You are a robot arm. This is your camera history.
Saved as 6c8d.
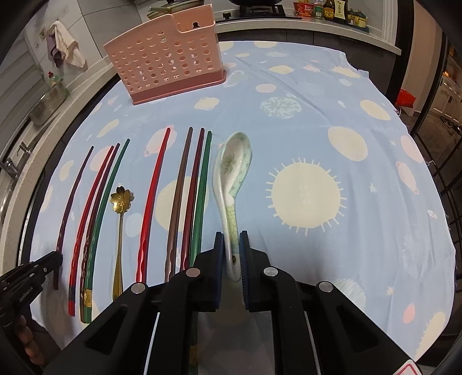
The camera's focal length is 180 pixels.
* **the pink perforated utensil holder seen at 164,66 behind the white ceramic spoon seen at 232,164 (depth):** 6.8cm
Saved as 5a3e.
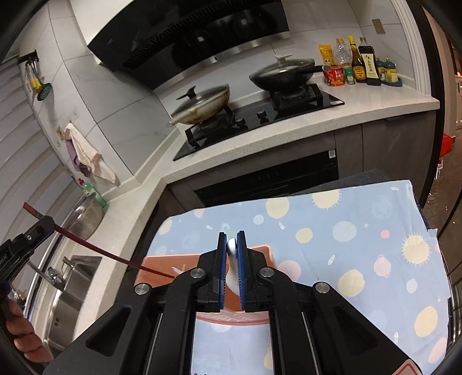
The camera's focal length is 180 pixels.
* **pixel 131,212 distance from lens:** 58.6cm
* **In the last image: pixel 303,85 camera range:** 66.2cm
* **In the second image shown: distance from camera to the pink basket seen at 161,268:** 23.6cm
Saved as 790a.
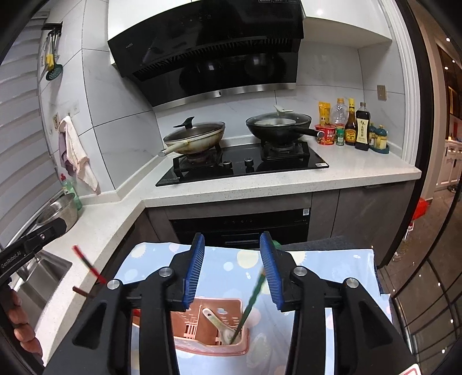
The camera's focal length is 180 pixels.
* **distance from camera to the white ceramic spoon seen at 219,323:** 23.0cm
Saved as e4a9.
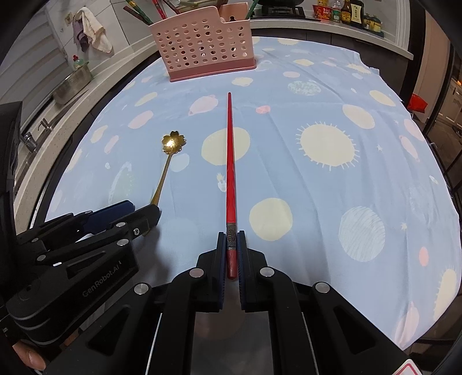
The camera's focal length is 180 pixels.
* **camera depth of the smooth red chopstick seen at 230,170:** 16.0cm
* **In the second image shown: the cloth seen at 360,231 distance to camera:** 26.4cm
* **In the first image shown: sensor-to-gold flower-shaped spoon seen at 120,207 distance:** 15.7cm
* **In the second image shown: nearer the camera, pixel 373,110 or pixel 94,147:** Pixel 373,110
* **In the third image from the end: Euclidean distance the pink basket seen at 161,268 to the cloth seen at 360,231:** 34.7cm
